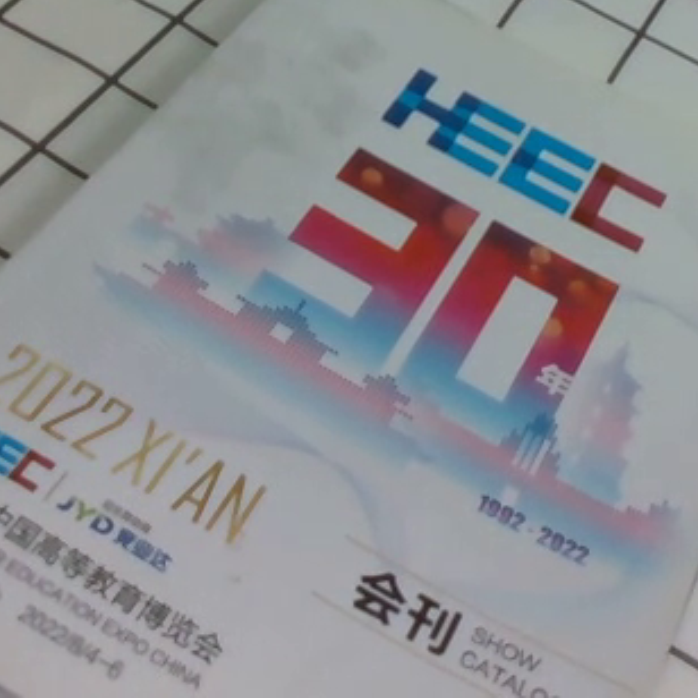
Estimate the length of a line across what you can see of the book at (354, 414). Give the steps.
Actual span ≈ 22.1 cm
Endpoints: (18, 255), (692, 575)
Apparent span = sqrt((692 - 18)^2 + (575 - 255)^2) = 746 px
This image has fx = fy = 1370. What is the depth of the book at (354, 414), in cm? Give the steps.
Distance = focal length * actual span / apparent span = 1370 * 22.1 / 746 = 40.6 cm
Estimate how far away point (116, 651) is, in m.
0.348
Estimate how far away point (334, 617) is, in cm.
36.6
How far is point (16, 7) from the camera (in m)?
0.503
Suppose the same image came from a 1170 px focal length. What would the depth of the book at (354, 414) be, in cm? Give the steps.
Distance = focal length * actual span / apparent span = 1170 * 22.1 / 746 = 34.7 cm
